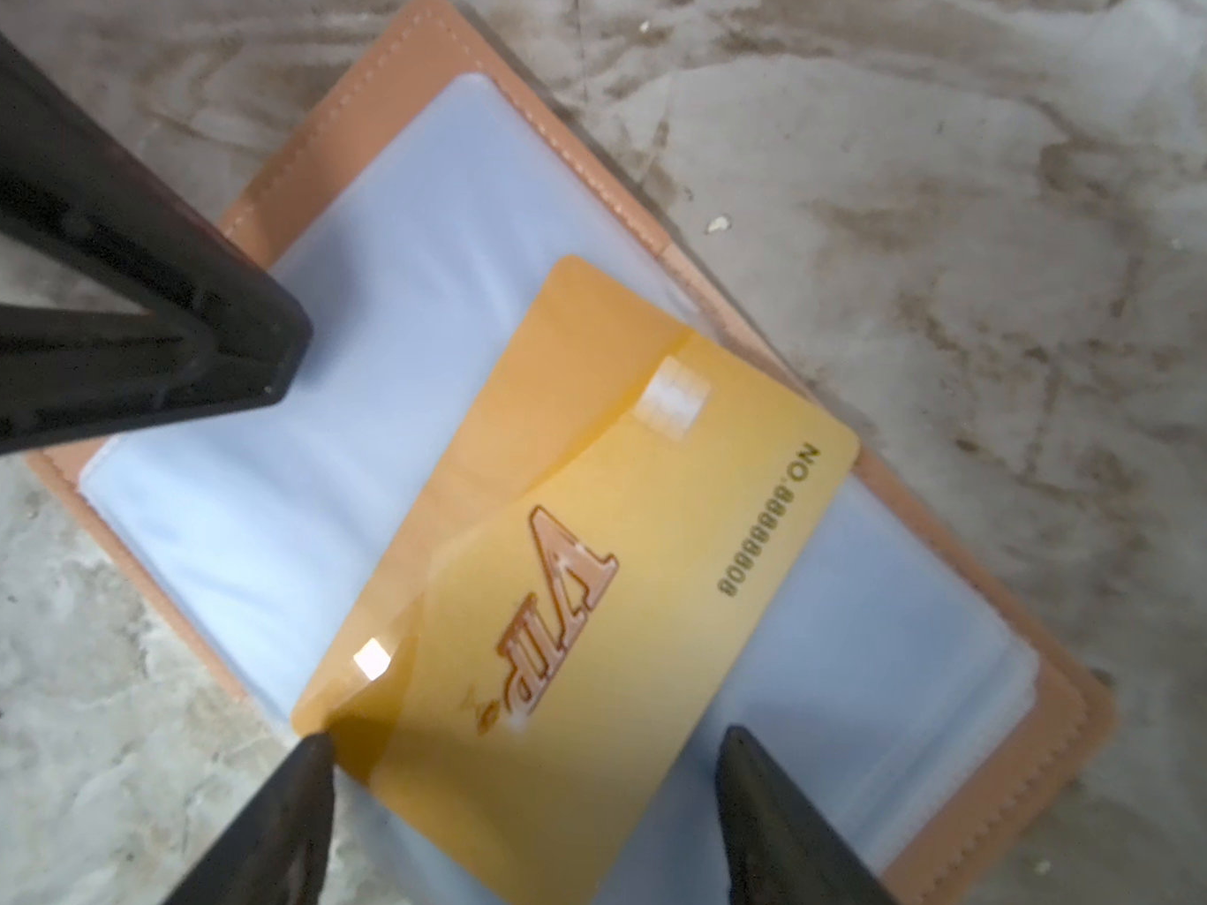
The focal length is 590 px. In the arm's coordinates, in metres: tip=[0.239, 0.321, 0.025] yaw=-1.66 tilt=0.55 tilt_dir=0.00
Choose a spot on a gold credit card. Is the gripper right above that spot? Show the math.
Gold credit card: pixel (635, 482)
Going straight down, the gripper lands at: (530, 764)
Error right in the image ≈ 0.016 m
Error up in the image ≈ 0.042 m
Image right, in the arm's axes = (cos(yaw), sin(yaw)) = (cos(-1.66), sin(-1.66)) = (-0.089, -0.996)
Image up, in the arm's axes = (-sin(yaw), cos(yaw)) = (0.996, -0.089)
Move = error right × image right + error up × image up = 0.016 × (-0.089, -0.996) + 0.042 × (0.996, -0.089) = (0.040, -0.020) m
Goal = tip + move = (0.239, 0.321) + (0.040, -0.020) = (0.279, 0.301) m
Length of the move = √(0.040² + (-0.020)²) = 0.045 m
Lined up (within 0.02 m)? 0.045 ≥ 0.02, so no
